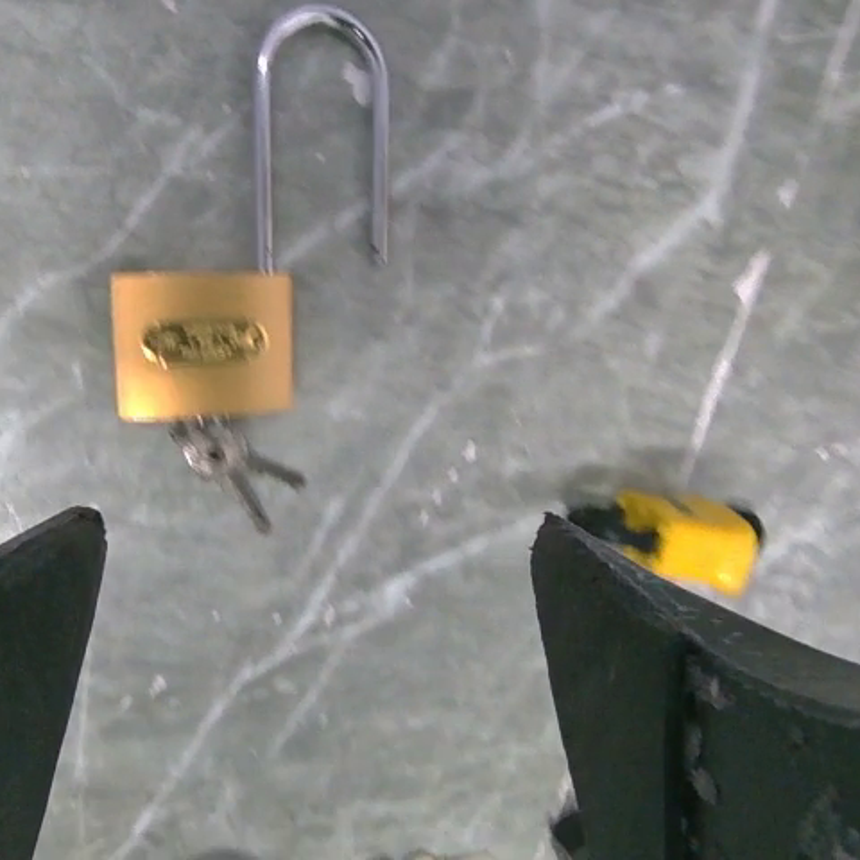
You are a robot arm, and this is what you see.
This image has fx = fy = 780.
To tow the yellow padlock at (201, 321) closer to the centre of the photo, which side of it should the rope be tied to, left or right?
A) left
B) right
=> B
Which way should the camera pan to push the yellow padlock at (201, 321) out of the frame as quickly as possible: left or right?
A) right
B) left
=> A
If the robot kept only the right half of the image, would the silver key at (215, 448) still be visible?
A) yes
B) no
=> B
